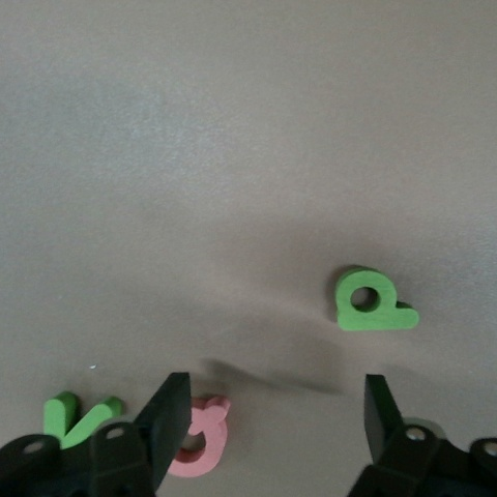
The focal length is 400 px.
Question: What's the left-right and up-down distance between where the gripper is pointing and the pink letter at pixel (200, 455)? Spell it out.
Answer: Three centimetres left, three centimetres down

